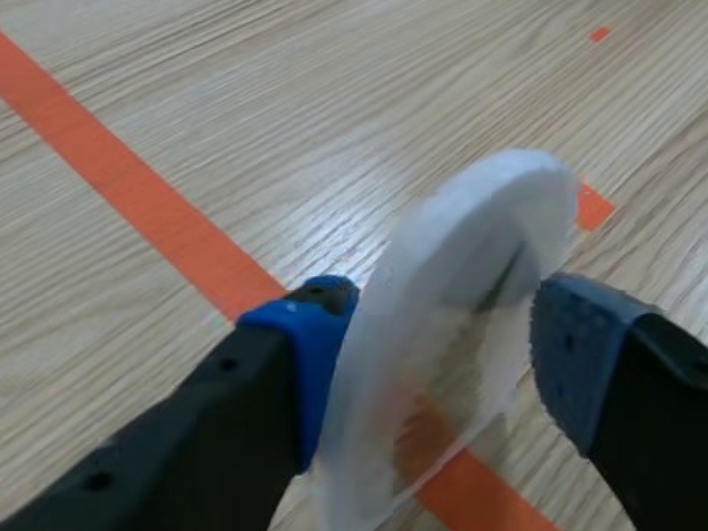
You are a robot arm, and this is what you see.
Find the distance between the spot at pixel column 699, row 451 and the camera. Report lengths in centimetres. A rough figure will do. The z-distance from the camera to the spot at pixel column 699, row 451 is 9 cm.
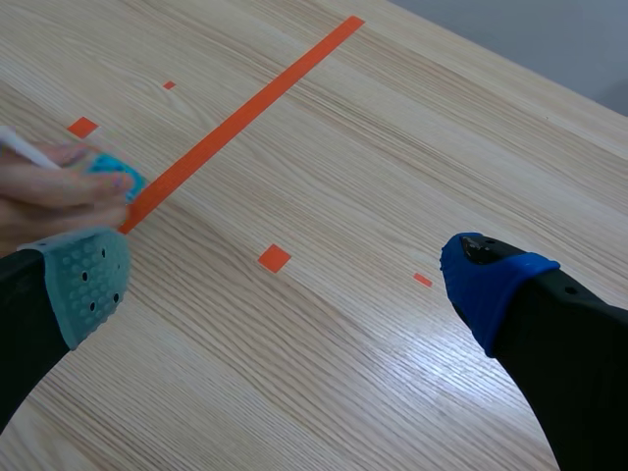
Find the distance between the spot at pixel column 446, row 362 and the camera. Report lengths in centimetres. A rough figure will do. The z-distance from the camera to the spot at pixel column 446, row 362 is 28 cm.
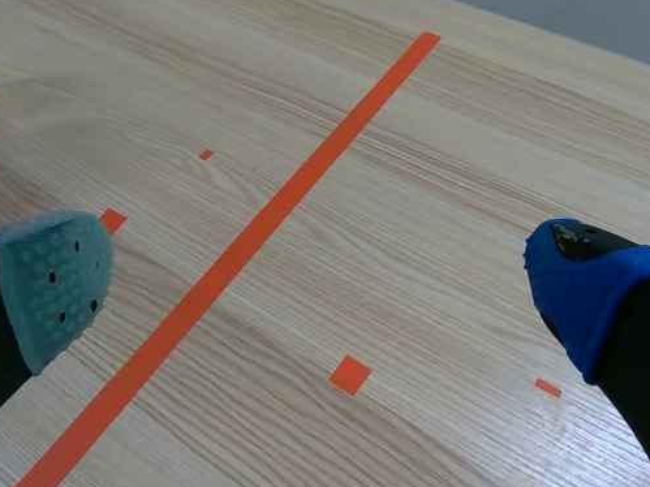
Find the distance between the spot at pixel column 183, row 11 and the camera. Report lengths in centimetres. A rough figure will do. The z-distance from the camera to the spot at pixel column 183, row 11 is 53 cm.
